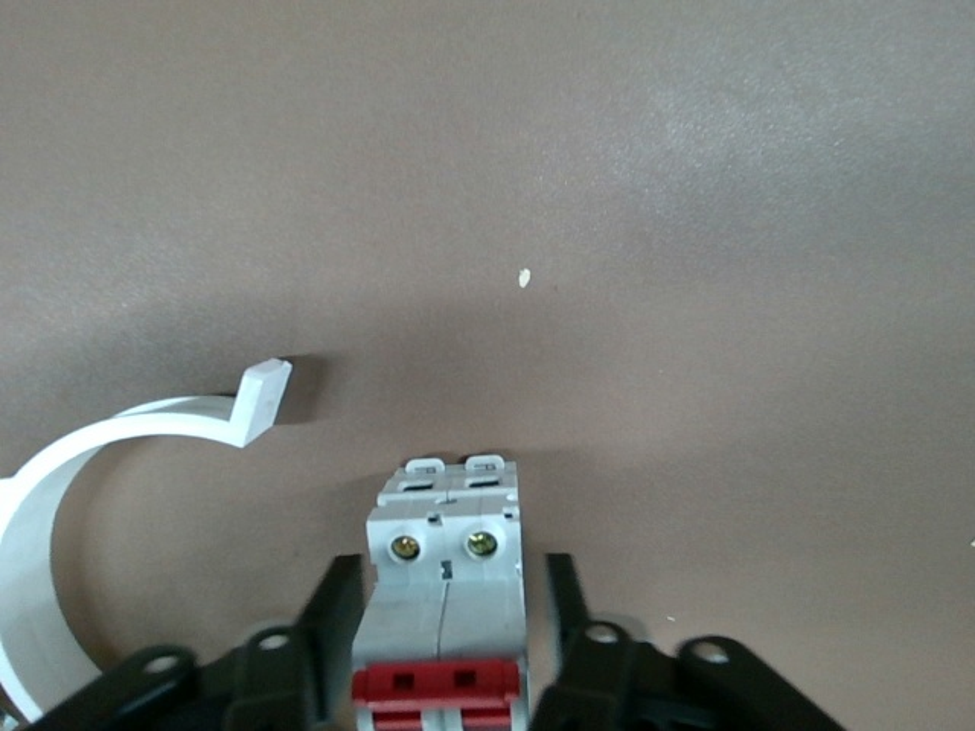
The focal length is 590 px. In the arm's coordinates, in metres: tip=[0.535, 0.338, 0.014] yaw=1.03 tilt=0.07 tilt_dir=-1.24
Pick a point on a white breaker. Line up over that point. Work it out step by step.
White breaker: at (445, 596)
Where the gripper would land: (452, 582)
Gap right in the picture ≈ 0.002 m
Gap up in the picture ≈ 0.014 m, after correcting for the viewing angle (in raw pixels, the point is below the landing spot)
Picture right, in the arm's axes = (cos(yaw), sin(yaw)) = (cos(1.03), sin(1.03)) = (0.515, 0.857)
Picture up, in the arm's axes = (-sin(yaw), cos(yaw)) = (-0.857, 0.515)
Move = gap right · picture right + gap up · picture up = 0.002 · (0.515, 0.857) + 0.014 · (-0.857, 0.515) = (-0.011, 0.009) m
New position = tip + move = (0.535, 0.338) + (-0.011, 0.009) = (0.524, 0.347) m
Distance to move = √((-0.011)² + 0.009²) = 0.014 m
Lined up before the move (within 0.02 m)? 0.014 < 0.02, so yes
